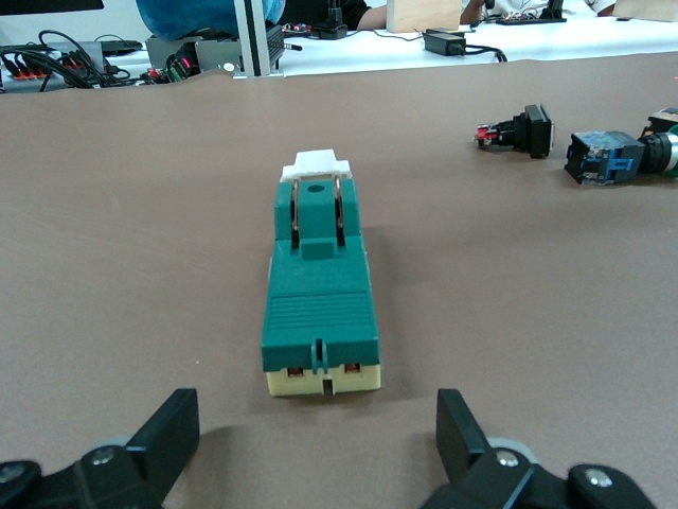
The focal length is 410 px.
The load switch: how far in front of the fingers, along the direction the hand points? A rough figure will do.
Close to 7 millimeters.
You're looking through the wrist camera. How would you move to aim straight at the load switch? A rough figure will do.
The offset is 1 millimeter right and 48 millimeters up.
